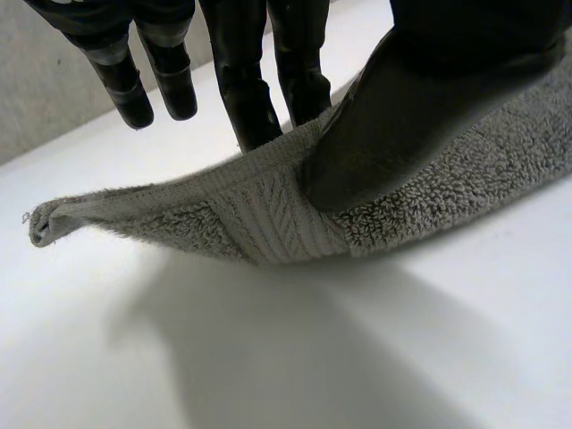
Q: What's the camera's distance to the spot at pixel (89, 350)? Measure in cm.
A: 21.3 cm
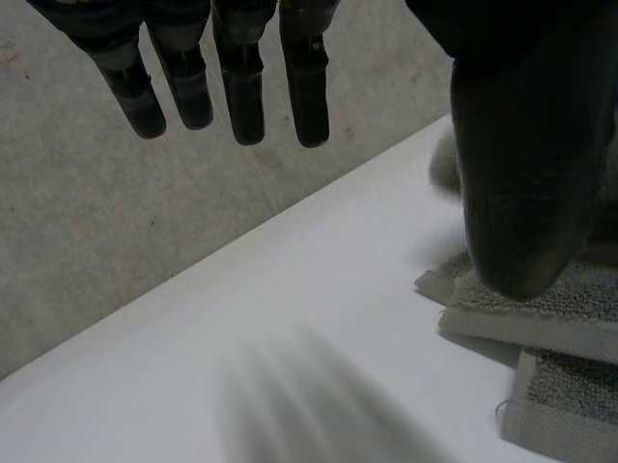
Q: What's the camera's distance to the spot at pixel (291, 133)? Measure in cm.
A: 73.4 cm
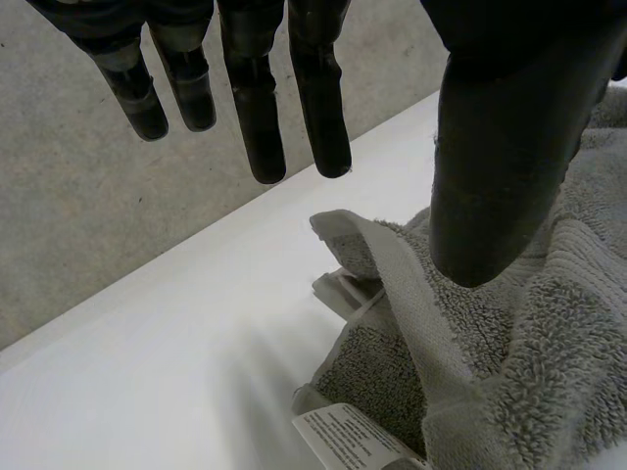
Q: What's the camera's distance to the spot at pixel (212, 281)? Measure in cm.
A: 47.6 cm
